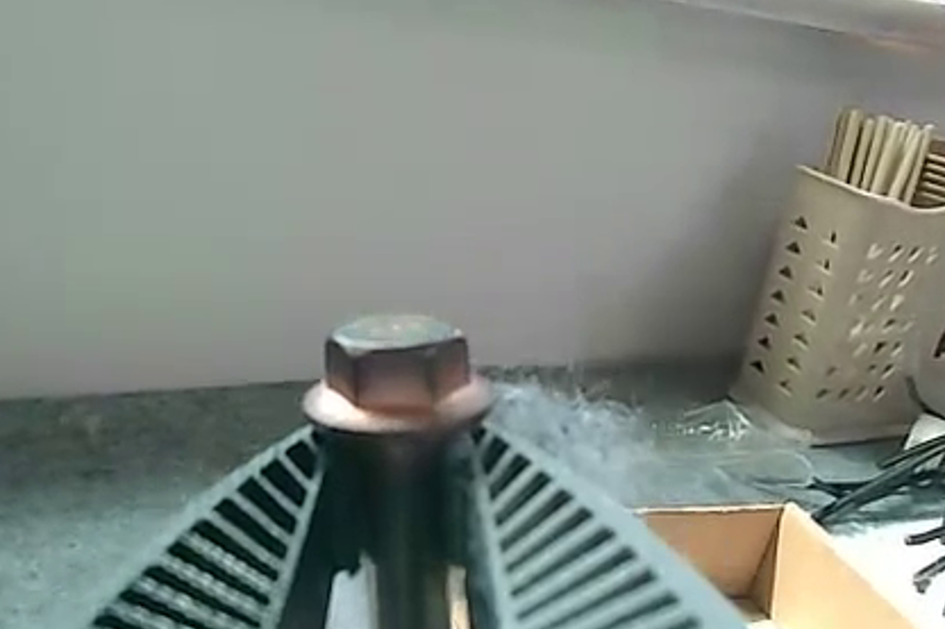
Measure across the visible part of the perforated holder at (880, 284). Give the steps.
Physical size ≈ 15.2 cm
Edge pixels: (842, 441), (910, 207)
Apparent size = sqrt((910 - 842)^2 + (441 - 207)^2) = 244 px
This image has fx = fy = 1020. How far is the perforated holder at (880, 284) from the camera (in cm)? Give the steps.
Distance from the camera = focal length * physical size / apparent size = 1020 * 15.2 / 244 = 63.5 cm
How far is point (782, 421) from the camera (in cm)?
62.5
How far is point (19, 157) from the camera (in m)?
0.457
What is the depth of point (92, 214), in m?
0.481
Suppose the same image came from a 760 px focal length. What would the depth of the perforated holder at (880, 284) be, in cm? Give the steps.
Distance from the camera = focal length * physical size / apparent size = 760 * 15.2 / 244 = 47.3 cm
